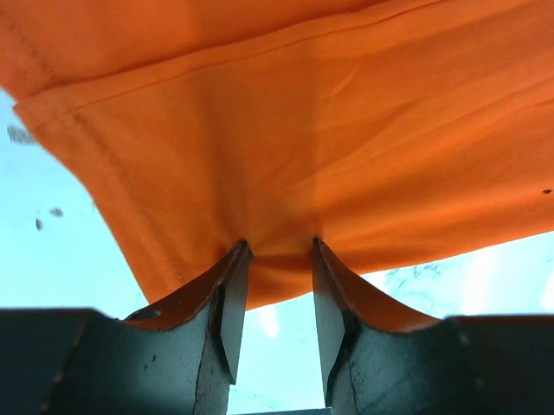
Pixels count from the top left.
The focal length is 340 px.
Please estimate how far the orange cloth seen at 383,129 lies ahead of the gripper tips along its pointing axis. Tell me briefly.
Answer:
Approximately 19 mm.
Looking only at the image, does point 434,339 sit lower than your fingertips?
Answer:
Yes.
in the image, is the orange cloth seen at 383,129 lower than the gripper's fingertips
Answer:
No.
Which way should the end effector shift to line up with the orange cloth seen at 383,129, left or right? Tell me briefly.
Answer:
Right, no doubt.
